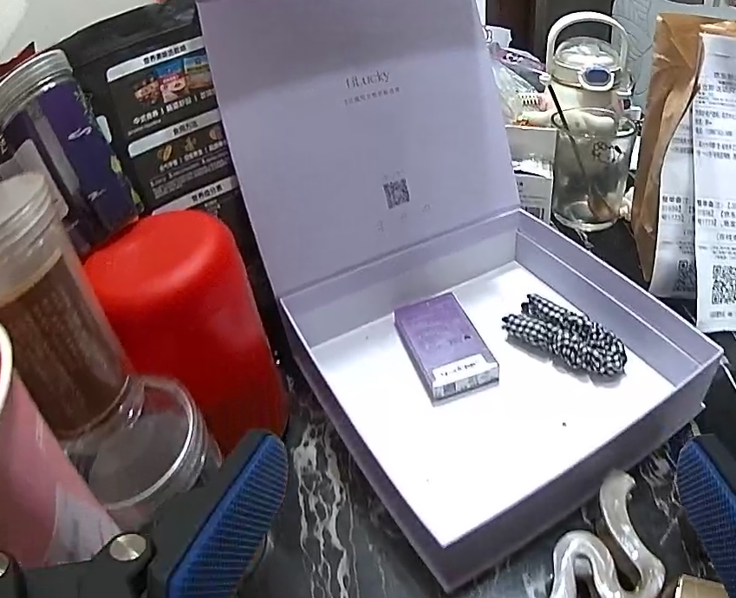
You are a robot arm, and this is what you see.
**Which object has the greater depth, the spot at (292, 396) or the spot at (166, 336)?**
spot at (292, 396)

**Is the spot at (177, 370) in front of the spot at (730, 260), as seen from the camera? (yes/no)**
Yes

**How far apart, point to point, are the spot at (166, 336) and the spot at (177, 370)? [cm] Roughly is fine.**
2

